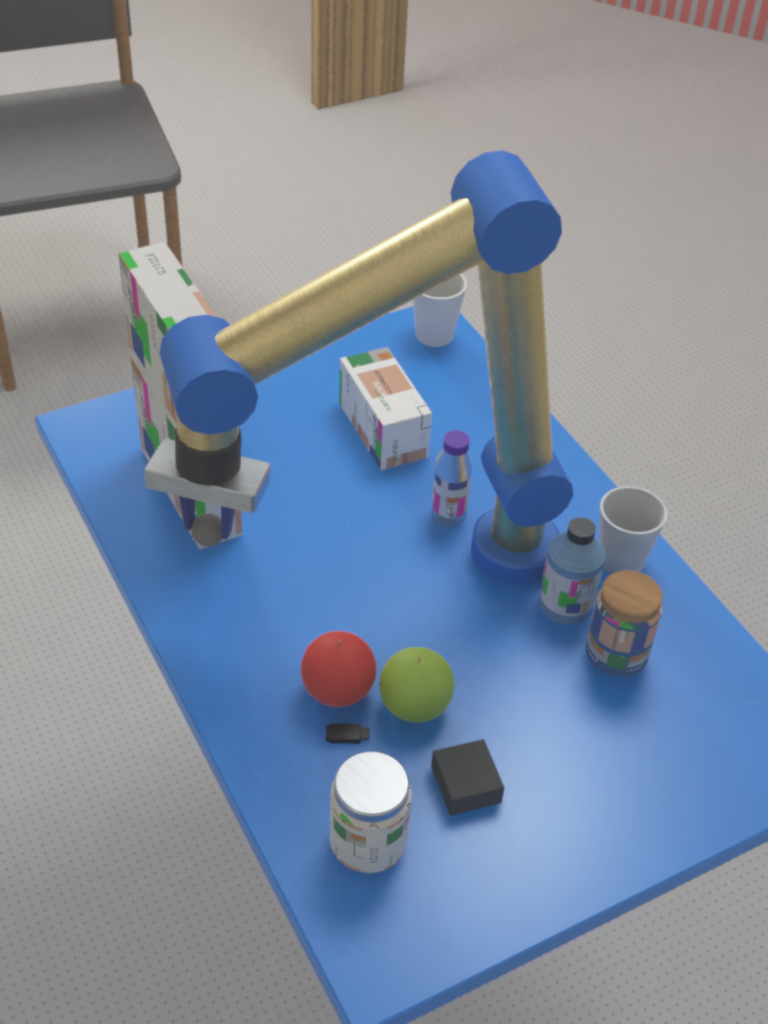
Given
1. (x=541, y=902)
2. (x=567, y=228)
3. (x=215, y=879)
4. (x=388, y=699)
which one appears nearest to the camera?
(x=541, y=902)

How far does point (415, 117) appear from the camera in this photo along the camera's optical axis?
377.6 centimetres

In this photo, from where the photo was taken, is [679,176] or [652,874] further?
[679,176]

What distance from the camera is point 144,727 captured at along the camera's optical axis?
2.312m

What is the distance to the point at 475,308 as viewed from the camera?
317.4 cm

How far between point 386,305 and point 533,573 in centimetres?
43.9

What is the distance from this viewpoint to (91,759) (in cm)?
226.3

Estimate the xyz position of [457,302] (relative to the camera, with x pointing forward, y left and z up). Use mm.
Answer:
(1828, -99, 283)

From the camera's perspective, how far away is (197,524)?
141.9cm

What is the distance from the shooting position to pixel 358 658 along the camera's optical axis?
55.36 inches

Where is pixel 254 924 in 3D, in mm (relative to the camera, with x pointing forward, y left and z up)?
(2068, 198, -629)

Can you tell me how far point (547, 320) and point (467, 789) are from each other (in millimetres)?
1968

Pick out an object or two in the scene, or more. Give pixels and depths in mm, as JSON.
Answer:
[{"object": "bottle", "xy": [452, 480], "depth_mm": 1584}, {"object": "cup", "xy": [633, 517], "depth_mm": 1599}]

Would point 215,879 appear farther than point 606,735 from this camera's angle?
Yes

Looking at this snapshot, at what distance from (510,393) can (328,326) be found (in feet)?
0.749

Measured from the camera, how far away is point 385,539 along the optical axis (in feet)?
5.317

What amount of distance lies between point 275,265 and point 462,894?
221.0 centimetres

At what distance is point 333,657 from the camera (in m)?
1.401
